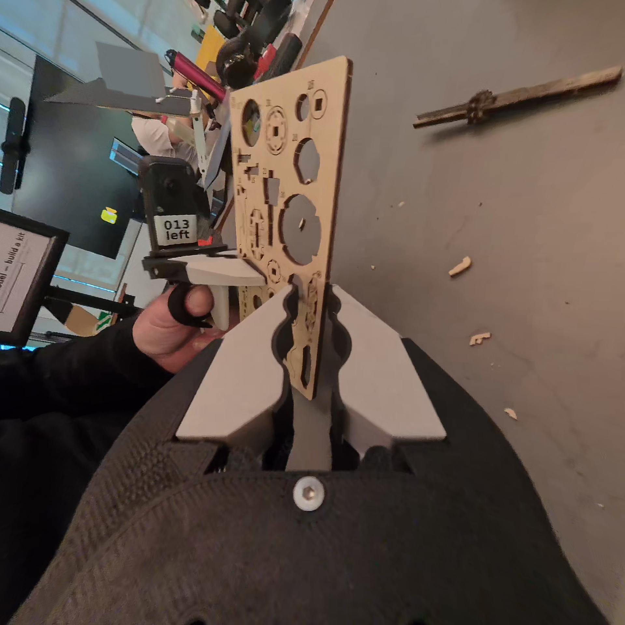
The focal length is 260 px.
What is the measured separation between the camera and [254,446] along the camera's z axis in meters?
0.068

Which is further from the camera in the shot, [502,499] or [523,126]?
[523,126]

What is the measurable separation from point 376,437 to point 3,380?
0.407 meters

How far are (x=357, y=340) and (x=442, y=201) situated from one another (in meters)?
0.112

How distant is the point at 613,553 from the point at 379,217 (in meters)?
0.183

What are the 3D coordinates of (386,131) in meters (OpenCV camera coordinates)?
(0.060, -0.145, 0.211)

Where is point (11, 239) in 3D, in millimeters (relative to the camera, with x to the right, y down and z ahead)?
(-574, -140, 500)

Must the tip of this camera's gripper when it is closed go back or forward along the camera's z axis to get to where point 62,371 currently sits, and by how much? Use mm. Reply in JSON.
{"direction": "forward", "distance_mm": 139}

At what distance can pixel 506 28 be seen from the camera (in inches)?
5.98

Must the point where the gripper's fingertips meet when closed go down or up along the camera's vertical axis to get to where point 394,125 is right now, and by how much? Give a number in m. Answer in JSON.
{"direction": "up", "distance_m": 0.132}

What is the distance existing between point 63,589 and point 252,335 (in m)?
0.067

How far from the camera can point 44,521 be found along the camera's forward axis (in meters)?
0.175

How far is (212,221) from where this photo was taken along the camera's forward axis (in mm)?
589

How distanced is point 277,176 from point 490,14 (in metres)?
0.175

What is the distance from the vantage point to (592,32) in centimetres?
11.7

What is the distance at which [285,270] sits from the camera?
0.503 feet

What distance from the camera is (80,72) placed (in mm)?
3377

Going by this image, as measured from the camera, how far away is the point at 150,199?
0.786ft

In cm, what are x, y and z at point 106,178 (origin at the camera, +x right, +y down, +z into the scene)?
(-229.3, -149.1, 292.5)

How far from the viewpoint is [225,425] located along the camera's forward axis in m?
0.065

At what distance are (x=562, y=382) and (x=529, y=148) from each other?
108 millimetres

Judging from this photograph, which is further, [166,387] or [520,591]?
[166,387]

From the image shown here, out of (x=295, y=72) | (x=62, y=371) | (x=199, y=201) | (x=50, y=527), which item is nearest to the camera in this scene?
(x=295, y=72)

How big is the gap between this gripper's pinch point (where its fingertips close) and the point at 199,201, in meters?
0.191

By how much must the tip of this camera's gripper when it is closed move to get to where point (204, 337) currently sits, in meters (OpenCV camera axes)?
(-0.104, 0.039, 0.098)

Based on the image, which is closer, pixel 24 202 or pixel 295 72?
pixel 295 72

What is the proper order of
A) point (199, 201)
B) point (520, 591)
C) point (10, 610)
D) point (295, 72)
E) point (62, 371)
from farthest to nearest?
point (62, 371) > point (199, 201) > point (10, 610) > point (295, 72) > point (520, 591)
